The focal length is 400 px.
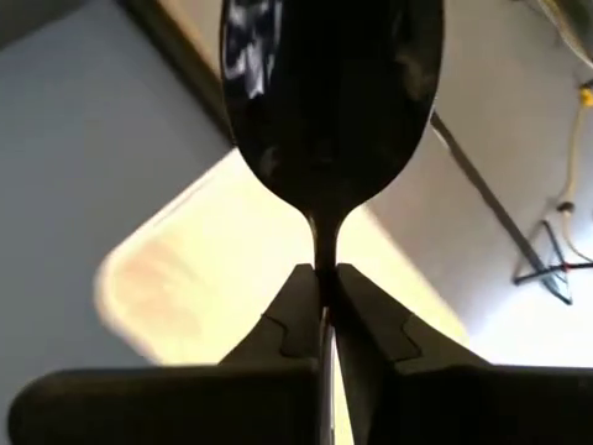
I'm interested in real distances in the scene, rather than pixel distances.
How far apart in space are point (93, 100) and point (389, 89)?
0.788ft

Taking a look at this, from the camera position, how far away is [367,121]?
92mm

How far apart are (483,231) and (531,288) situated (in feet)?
1.16

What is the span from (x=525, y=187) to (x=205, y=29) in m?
1.95

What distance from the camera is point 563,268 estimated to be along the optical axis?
74.61 inches

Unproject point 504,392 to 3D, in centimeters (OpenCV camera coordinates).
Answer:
(1.8, 1.5, 3.6)

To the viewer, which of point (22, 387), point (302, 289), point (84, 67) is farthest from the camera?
point (84, 67)

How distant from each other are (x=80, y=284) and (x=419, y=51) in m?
0.23

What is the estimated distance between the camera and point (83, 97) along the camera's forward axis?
0.26m

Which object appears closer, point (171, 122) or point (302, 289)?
point (302, 289)

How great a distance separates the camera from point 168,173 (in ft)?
0.92

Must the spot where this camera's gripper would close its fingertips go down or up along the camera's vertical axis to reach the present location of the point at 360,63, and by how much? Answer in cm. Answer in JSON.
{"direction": "up", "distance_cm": 5.3}

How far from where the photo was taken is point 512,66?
2.04m

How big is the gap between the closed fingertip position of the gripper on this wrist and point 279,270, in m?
0.20

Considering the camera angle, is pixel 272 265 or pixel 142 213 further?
pixel 272 265

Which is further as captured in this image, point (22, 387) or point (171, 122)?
point (171, 122)

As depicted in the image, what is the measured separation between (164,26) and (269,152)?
248 mm

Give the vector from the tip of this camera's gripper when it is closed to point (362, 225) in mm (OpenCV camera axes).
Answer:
(35, -17, 149)

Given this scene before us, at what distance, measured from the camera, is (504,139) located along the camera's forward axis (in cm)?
189.2

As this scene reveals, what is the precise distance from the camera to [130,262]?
0.26 meters

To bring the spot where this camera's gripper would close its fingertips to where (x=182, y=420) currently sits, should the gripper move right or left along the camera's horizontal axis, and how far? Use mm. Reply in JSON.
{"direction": "left", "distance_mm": 17}

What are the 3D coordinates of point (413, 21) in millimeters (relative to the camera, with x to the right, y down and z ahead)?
(25, -42, 86)

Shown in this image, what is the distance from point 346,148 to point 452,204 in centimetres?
166.3

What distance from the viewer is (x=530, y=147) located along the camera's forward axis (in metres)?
1.98

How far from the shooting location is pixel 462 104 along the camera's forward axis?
70.48 inches

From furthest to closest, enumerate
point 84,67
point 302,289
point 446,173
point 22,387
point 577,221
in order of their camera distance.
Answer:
point 577,221 > point 446,173 > point 84,67 > point 22,387 > point 302,289

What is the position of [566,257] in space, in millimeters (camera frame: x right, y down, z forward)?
(1270, 166, 1940)
